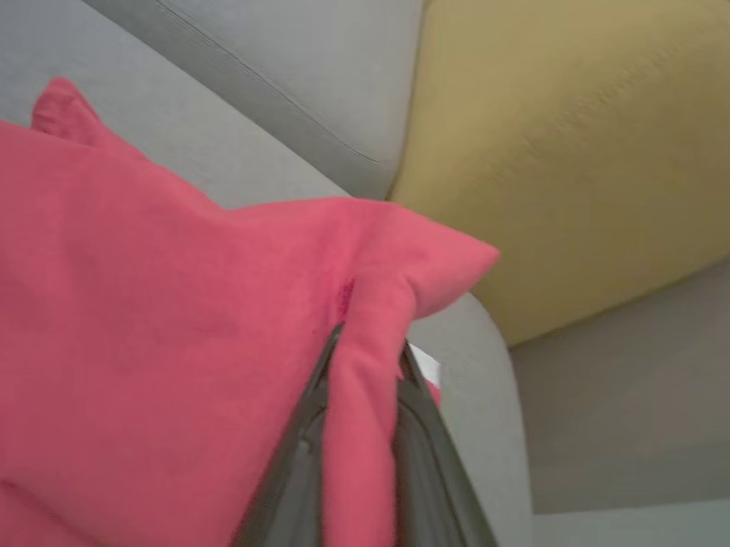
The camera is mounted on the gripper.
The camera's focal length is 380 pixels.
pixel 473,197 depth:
16.7 in
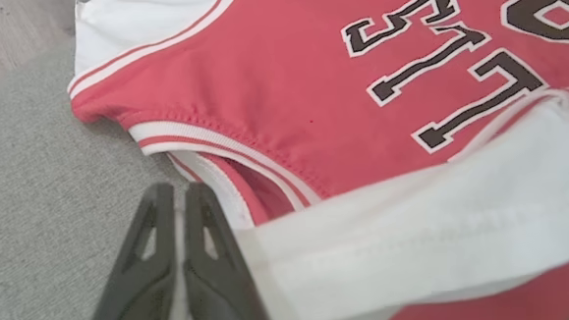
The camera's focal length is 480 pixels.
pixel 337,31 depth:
10.2 in
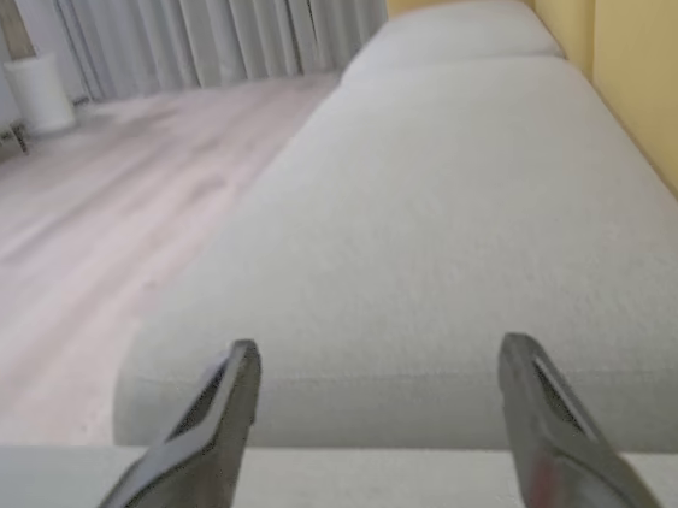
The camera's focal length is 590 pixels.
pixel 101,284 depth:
57.2 in
